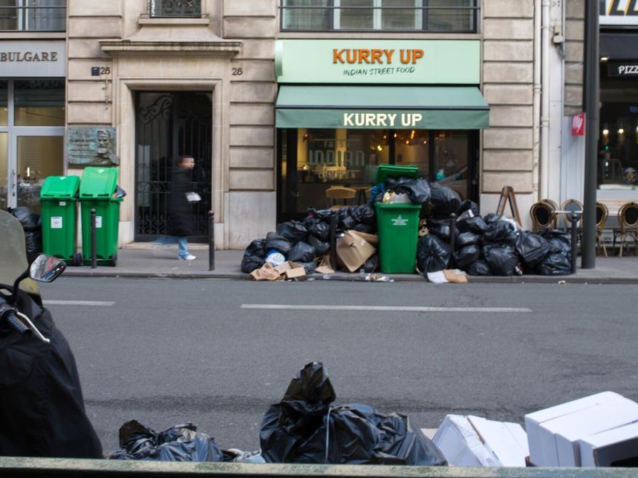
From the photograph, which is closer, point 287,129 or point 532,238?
point 532,238

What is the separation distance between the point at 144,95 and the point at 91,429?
15.7 meters

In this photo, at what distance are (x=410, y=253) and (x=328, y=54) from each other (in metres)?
5.42

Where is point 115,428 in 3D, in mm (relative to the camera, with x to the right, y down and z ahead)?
(-1239, 1156, 5445)

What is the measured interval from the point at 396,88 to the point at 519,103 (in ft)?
7.85

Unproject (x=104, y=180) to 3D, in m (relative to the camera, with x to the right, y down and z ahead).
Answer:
(-3.51, -0.95, 14.66)

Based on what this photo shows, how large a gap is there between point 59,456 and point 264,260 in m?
11.0

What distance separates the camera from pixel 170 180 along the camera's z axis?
1795 centimetres

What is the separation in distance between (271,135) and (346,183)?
1.82 meters

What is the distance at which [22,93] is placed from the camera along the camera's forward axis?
18203 millimetres

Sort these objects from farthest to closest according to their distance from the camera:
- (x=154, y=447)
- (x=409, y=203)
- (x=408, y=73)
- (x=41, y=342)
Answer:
1. (x=408, y=73)
2. (x=409, y=203)
3. (x=154, y=447)
4. (x=41, y=342)

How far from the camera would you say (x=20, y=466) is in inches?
78.1

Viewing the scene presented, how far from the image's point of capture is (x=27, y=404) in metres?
2.78

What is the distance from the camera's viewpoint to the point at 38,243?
14674 millimetres

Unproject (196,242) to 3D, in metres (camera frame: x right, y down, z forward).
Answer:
(-2.45, 0.07, 17.97)

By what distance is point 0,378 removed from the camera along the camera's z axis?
2753mm

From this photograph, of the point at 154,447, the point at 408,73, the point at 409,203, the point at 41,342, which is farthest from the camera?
the point at 408,73

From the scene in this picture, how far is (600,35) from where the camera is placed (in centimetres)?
1771

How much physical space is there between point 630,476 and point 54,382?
1730 millimetres

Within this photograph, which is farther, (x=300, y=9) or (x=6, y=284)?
(x=300, y=9)

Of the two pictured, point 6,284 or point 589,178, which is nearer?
point 6,284

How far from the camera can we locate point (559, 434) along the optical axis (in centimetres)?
319

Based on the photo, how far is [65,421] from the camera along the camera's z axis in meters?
2.85
